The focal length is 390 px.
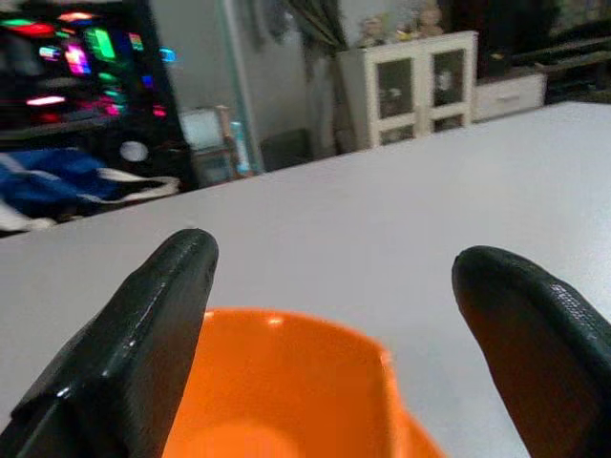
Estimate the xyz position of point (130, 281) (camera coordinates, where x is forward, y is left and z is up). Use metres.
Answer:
(0.073, 0.034, -0.010)

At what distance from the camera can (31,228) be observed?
646 mm

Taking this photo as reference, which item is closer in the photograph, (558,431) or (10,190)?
(558,431)

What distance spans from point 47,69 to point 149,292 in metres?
1.197

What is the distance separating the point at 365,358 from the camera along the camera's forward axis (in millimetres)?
194

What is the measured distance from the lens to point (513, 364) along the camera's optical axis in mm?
82

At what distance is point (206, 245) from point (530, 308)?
0.233 ft

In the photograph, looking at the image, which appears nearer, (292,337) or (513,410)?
(513,410)

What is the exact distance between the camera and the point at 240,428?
22.1cm

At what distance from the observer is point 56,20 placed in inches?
36.79

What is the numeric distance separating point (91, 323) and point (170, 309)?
0.013m

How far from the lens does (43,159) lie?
739 mm

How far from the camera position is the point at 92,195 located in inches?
30.37

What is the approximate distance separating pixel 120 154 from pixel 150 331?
934 mm

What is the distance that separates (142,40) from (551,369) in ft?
3.732

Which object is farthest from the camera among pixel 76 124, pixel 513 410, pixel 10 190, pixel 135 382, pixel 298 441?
pixel 76 124

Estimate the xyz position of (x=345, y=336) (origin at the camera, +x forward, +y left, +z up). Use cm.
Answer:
(20.8, -1.9, -5.8)

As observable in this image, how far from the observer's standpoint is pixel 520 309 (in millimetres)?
77

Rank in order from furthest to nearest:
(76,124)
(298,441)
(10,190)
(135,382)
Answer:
(76,124)
(10,190)
(298,441)
(135,382)

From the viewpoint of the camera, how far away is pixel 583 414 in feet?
0.204

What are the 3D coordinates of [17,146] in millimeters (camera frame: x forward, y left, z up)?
(866, 656, 183)

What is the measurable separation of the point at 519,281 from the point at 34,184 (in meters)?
0.856

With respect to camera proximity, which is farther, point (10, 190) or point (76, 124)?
point (76, 124)
